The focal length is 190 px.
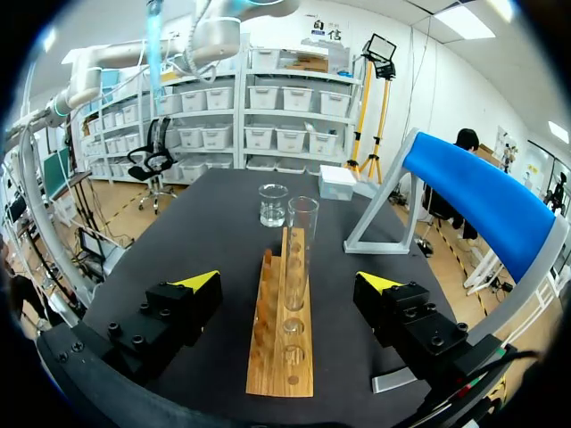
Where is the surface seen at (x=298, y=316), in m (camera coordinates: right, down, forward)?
(0.009, 0.111, 0.171)

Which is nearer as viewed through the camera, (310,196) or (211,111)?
(310,196)

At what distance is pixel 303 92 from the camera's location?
1503mm

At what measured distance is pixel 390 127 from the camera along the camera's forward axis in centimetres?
202.0

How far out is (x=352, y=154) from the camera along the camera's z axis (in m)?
1.72

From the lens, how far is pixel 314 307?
264 millimetres

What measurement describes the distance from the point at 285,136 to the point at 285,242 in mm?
1618

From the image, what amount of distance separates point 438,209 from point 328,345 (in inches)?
62.17

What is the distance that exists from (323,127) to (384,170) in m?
1.03

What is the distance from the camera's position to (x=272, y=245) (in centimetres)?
38.2

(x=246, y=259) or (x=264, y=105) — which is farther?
(x=264, y=105)

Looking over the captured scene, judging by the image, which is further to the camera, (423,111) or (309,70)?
(423,111)

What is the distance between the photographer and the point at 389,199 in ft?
7.55

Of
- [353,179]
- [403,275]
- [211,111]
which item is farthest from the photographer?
[211,111]

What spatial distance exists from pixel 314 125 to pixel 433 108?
1803 mm

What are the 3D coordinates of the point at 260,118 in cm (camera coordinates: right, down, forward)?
(-34.5, -106.4, 203.4)

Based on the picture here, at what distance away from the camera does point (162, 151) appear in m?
1.52

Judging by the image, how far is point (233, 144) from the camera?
1831mm

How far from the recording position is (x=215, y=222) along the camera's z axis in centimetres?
43.1

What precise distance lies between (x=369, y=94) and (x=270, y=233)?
225.1 cm

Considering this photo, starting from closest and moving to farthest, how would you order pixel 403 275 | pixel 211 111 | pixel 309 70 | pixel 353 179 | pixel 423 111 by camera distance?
1. pixel 403 275
2. pixel 353 179
3. pixel 309 70
4. pixel 211 111
5. pixel 423 111

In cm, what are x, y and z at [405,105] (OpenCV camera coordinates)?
(151.7, -133.7, 184.5)

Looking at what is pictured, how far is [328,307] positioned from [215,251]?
23.7cm
